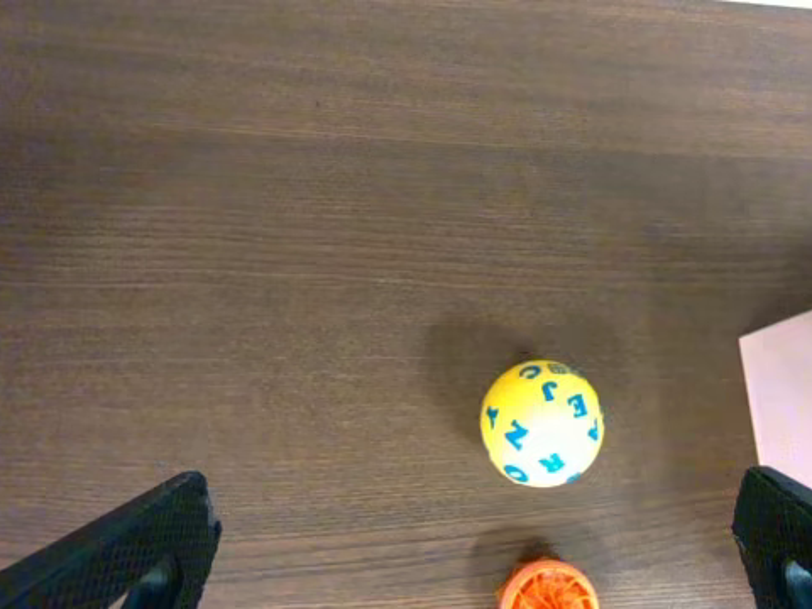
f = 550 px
I need to know whether the orange round toy at column 548, row 584 is less than 4 inches from the hand's fingertips. Reply YES or NO. NO
How far are the gripper fingertips from the ball at column 540, row 420 in inches? Number only. 7.1
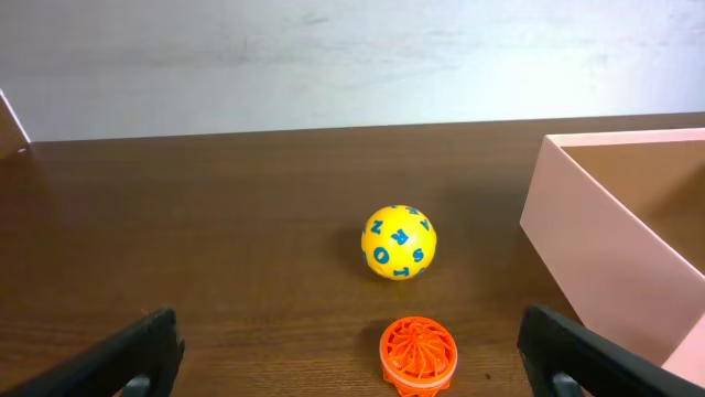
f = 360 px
I need to know whether the orange round toy at column 416, row 343 is less than 20 inches from the hand's fingertips. Reply YES or NO. YES
How far are the gripper fingertips from the ball at column 400, row 232 in inches? Number only. 7.8
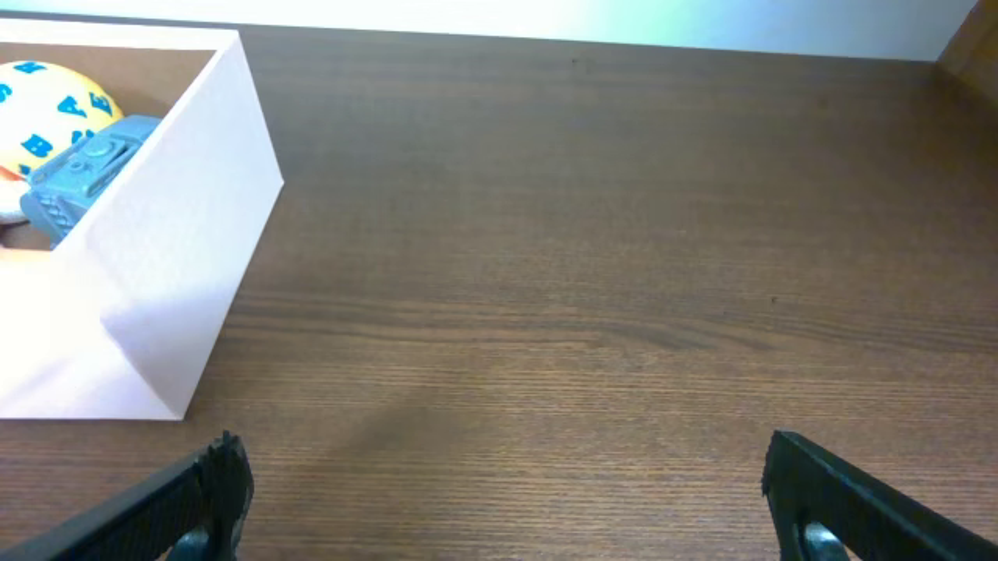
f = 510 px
I need to know whether the ball at column 56, row 108 is less than 6.7 inches from the hand's fingertips. Reply YES or NO. NO
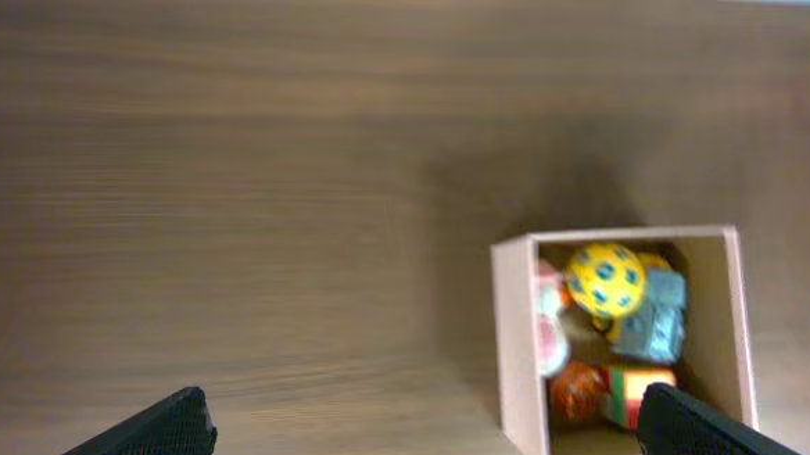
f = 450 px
I need to know whether the orange round toy at column 577, row 386 is less than 20 inches from the hand's fingertips. Reply YES or NO. YES
